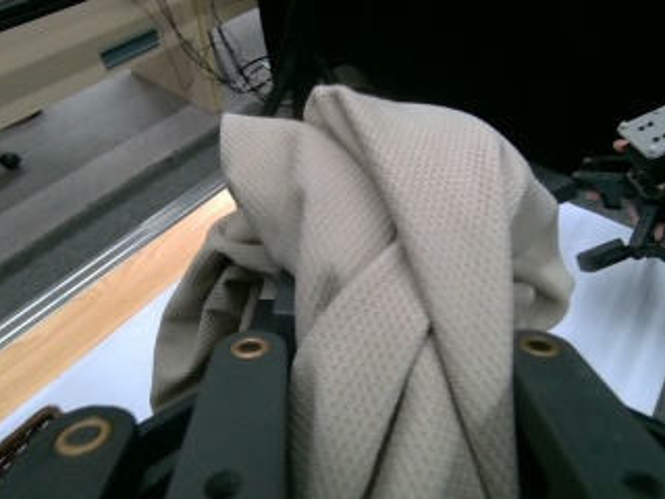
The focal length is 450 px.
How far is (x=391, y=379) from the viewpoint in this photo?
0.069 metres

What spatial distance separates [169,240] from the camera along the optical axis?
62.3cm

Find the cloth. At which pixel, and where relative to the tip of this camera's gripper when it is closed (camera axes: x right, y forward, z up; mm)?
(402, 271), offset (4, -40, 4)

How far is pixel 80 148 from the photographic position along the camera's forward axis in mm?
1682

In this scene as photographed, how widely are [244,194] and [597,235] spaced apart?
628 mm

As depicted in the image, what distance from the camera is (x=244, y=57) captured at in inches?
77.78

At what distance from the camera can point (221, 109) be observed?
1839 millimetres

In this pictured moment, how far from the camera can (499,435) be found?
6.7 cm

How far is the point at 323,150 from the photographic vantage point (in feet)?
0.285

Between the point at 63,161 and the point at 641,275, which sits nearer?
the point at 641,275

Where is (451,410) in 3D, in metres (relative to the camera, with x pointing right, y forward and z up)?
(0.018, 0.069, -0.025)

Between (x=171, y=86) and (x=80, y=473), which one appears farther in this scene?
(x=171, y=86)

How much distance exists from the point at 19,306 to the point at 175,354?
4.476ft

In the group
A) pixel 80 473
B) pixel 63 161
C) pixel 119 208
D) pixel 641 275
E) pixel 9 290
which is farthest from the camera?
pixel 63 161

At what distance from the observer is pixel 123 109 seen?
1855 millimetres

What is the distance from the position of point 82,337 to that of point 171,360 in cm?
43.6

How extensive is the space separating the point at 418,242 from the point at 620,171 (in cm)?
47.9

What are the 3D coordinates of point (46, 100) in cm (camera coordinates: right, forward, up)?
(-86.1, 133.0, 44.8)
